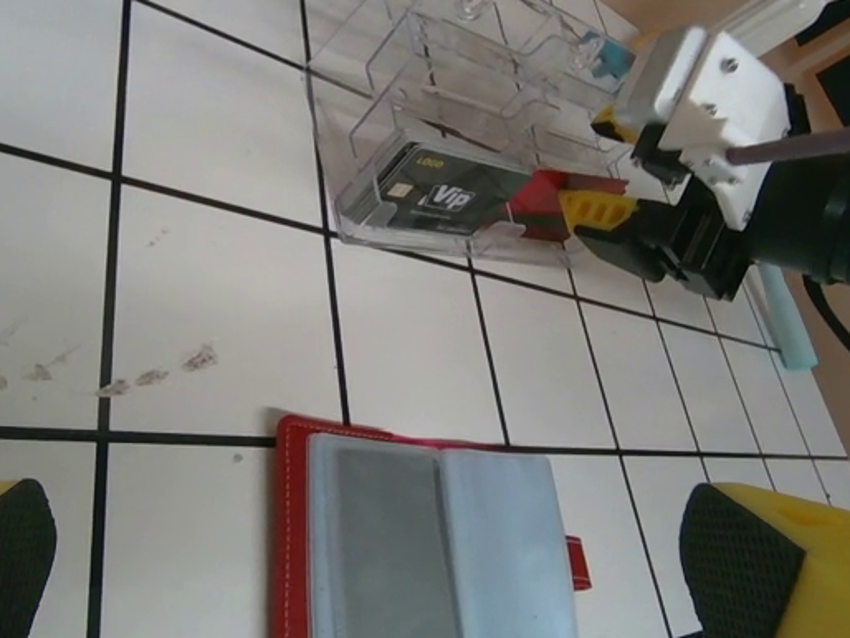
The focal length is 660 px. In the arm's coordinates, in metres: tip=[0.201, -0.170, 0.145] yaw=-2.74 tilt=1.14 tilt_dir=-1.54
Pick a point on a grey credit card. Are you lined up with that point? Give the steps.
Grey credit card: at (386, 528)
Where the gripper would land if lowered vertically: (67, 591)
Offset right in the image ≈ 0.110 m
Offset up in the image ≈ 0.028 m
Image right, in the arm's axes = (cos(yaw), sin(yaw)) = (cos(-2.74), sin(-2.74)) = (-0.920, -0.391)
Image up, in the arm's axes = (-sin(yaw), cos(yaw)) = (0.391, -0.920)
Move = offset right × image right + offset up × image up = 0.110 × (-0.920, -0.391) + 0.028 × (0.391, -0.920) = (-0.090, -0.069) m
Target = tip + move = (0.201, -0.170) + (-0.090, -0.069) = (0.111, -0.239) m
Length of the move = √((-0.090)² + (-0.069)²) = 0.113 m
Lined up (within 0.02 m)? 0.113 ≥ 0.02, so no
